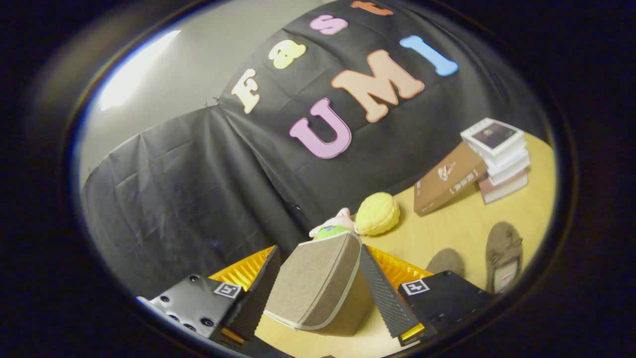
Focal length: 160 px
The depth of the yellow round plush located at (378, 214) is five hundred nine millimetres.
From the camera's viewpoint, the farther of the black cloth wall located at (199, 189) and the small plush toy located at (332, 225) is the black cloth wall.
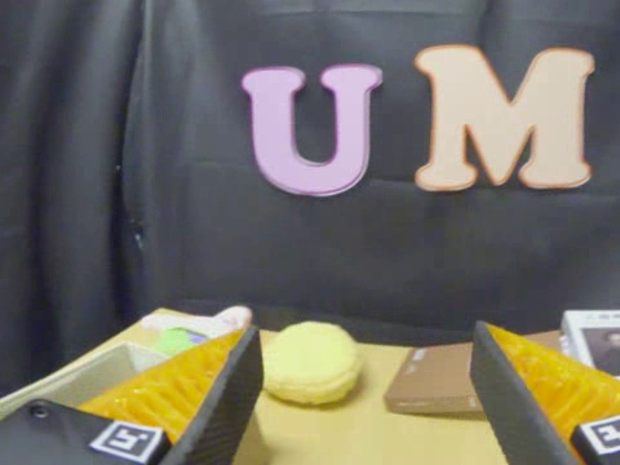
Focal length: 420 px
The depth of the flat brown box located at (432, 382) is five hundred sixty-eight millimetres.
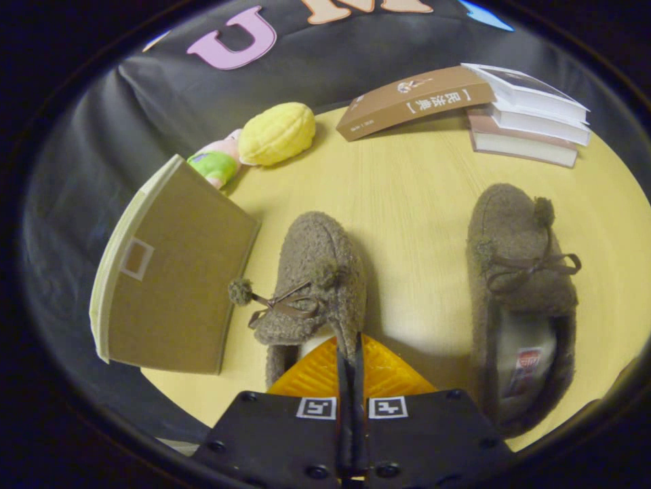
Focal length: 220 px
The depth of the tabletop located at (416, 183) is two hundred fifty-seven millimetres.
